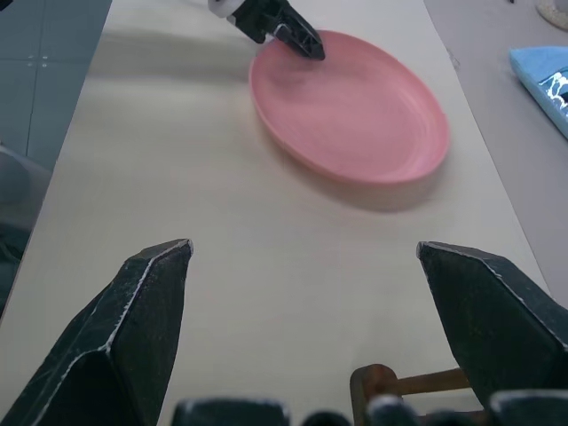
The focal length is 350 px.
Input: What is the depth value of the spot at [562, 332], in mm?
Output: 58 mm
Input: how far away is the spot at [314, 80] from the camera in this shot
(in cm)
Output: 35.0 cm
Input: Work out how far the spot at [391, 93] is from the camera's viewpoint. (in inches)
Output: 14.6 in
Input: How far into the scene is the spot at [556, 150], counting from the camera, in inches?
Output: 16.1 in
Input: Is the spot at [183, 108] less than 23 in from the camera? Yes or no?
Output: Yes
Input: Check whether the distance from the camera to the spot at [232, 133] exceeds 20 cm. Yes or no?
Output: Yes
